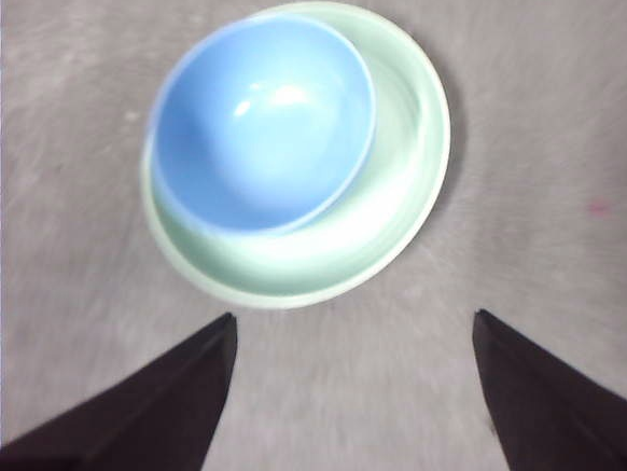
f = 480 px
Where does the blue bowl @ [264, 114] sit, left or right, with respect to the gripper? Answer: Left
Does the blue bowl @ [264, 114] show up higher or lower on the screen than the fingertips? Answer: Higher
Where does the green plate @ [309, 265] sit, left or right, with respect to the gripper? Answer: Left
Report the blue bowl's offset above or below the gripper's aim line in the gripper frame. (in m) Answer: Up: 0.011 meters
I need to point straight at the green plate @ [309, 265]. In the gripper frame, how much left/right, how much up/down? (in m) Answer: Left: 0.028 meters / down: 0.069 meters
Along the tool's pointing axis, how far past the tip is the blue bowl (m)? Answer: About 0.241 meters
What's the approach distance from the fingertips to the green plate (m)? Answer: About 0.166 meters
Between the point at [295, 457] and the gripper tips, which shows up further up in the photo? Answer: The gripper tips
